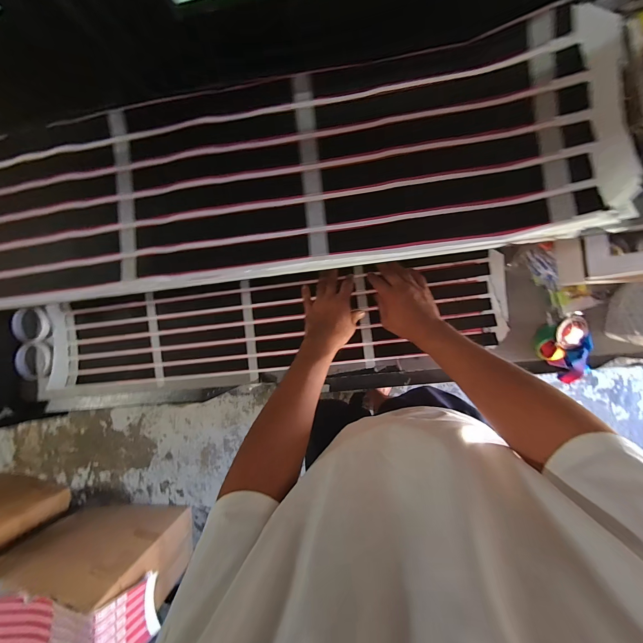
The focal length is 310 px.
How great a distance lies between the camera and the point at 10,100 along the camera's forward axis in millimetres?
400

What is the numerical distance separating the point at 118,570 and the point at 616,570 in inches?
69.77

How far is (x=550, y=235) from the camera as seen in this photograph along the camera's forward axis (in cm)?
30.8

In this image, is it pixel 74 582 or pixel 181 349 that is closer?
pixel 181 349

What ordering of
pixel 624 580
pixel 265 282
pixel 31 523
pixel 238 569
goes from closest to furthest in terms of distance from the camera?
1. pixel 624 580
2. pixel 238 569
3. pixel 265 282
4. pixel 31 523

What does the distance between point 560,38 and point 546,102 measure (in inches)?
2.15

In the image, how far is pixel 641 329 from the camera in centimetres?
48.2

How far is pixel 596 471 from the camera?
0.878 ft

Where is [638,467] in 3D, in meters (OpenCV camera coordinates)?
(0.266, 0.122, 0.257)

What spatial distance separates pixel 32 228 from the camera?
1.480 ft

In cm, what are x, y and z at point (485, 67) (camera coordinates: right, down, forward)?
(16.8, -26.1, 31.5)

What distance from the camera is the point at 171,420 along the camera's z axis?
1549 mm

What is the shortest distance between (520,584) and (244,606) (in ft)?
0.662

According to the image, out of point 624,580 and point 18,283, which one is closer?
point 624,580

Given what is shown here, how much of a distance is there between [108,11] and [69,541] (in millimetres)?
1882

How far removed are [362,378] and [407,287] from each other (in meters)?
0.213

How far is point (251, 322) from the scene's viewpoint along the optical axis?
2.136 feet

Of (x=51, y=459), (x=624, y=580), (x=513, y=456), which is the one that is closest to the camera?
(x=624, y=580)

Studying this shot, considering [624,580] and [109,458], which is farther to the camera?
[109,458]

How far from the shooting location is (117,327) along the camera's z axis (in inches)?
28.97

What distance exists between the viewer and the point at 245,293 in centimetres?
64.9

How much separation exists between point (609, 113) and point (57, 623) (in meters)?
1.879

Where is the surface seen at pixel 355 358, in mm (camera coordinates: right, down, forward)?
(70, 75, 627)
